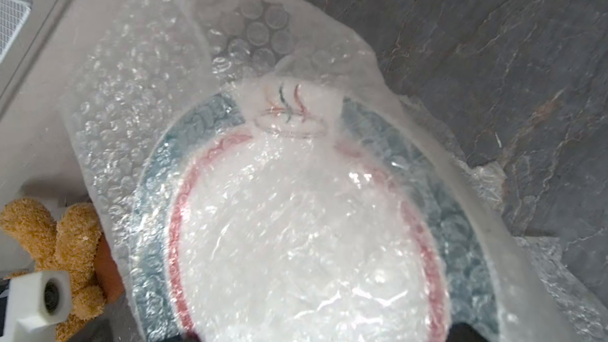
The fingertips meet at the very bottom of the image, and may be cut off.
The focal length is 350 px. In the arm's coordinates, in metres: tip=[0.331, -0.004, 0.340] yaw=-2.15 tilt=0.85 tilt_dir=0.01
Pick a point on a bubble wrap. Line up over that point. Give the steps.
Bubble wrap: pixel (306, 240)
Going straight down, the gripper lands at: (373, 293)
Offset right in the picture ≈ -0.033 m
Offset up in the picture ≈ 0.021 m
Picture right, in the arm's axes = (cos(yaw), sin(yaw)) = (cos(-2.15), sin(-2.15)) = (-0.547, -0.837)
Picture up, in the arm's axes = (-sin(yaw), cos(yaw)) = (0.837, -0.547)
Move = offset right × picture right + offset up × picture up = -0.033 × (-0.547, -0.837) + 0.021 × (0.837, -0.547) = (0.036, 0.016) m
New position = tip + move = (0.331, -0.004) + (0.036, 0.016) = (0.367, 0.012) m
Length of the move = √(0.036² + 0.016²) = 0.039 m
Lined up to begin with (within 0.02 m)? 0.039 ≥ 0.02, so no
